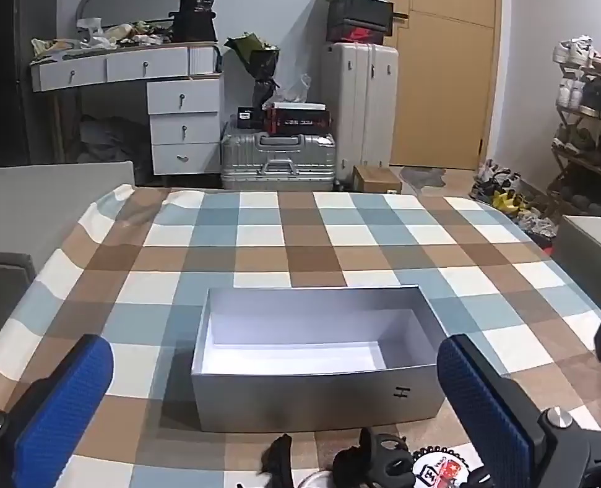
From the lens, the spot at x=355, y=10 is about 1.55 metres away.
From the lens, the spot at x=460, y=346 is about 0.10 metres away.
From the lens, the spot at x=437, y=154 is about 2.36 metres away.
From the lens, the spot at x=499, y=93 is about 2.17 metres away.
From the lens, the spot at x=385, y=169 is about 1.74 metres away.
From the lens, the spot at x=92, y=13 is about 1.60 metres away.
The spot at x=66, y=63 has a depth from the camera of 1.40 metres.
